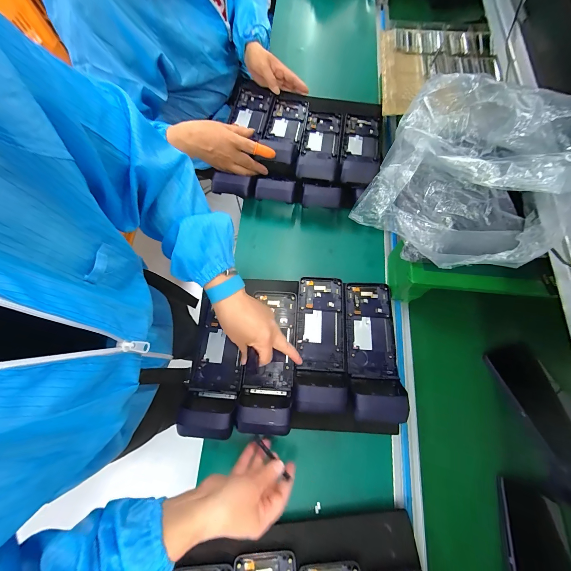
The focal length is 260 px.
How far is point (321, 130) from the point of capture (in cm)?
58.3

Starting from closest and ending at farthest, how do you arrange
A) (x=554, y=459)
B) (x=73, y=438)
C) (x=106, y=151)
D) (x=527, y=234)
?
(x=73, y=438) → (x=106, y=151) → (x=527, y=234) → (x=554, y=459)

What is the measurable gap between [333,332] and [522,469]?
358mm

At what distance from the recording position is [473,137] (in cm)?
29.0

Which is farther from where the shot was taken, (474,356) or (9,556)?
(474,356)

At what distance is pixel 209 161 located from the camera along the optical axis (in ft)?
1.60

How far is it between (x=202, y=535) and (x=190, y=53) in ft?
2.68

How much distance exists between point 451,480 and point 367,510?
191 mm

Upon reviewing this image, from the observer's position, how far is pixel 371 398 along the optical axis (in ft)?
1.23

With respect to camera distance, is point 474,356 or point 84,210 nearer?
point 84,210

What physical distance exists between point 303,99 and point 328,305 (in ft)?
1.67

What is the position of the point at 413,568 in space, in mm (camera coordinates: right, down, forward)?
(167, 368, 336)

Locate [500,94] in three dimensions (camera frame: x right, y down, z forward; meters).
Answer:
(0.223, -0.198, 0.268)

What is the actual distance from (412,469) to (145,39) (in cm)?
87.3

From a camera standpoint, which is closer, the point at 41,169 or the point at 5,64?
the point at 5,64

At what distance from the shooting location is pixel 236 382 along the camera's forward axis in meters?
0.42

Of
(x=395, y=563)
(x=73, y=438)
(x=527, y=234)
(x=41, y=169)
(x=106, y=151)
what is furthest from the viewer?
(x=395, y=563)

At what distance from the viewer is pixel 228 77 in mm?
671

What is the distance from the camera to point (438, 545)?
1.380 feet

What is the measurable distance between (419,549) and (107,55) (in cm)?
94.0

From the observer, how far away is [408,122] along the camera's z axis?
32.9cm

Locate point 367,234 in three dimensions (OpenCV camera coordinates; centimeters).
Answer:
(16.8, -10.4, 53.0)

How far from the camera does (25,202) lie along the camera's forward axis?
0.587 ft
